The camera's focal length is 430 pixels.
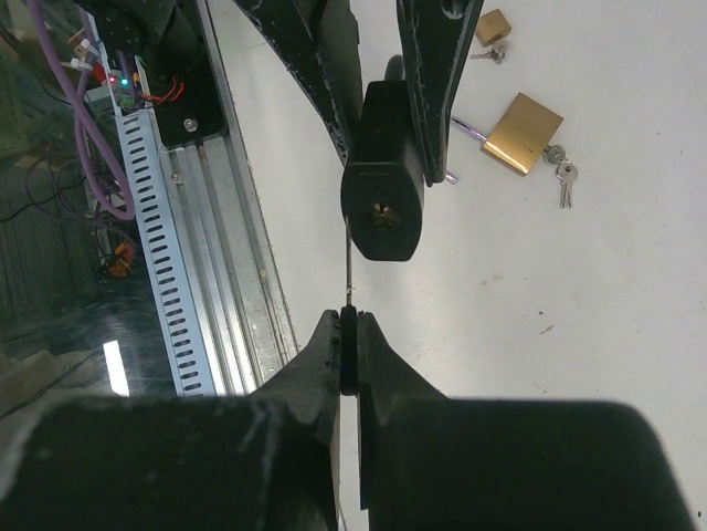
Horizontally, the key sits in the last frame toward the right.
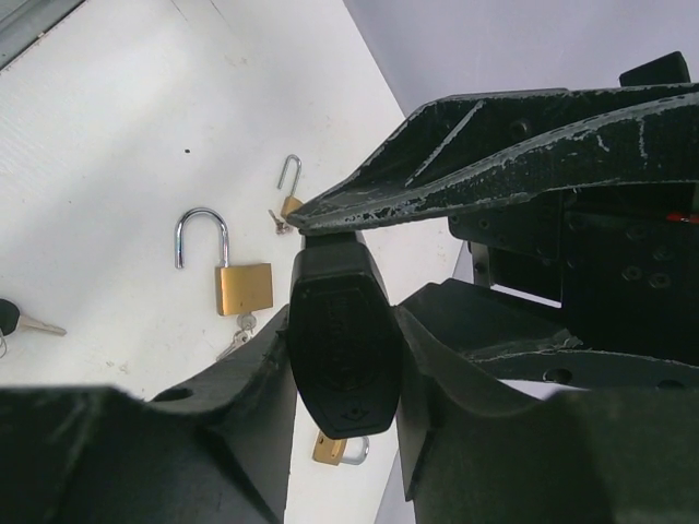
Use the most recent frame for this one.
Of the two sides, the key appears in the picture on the left.
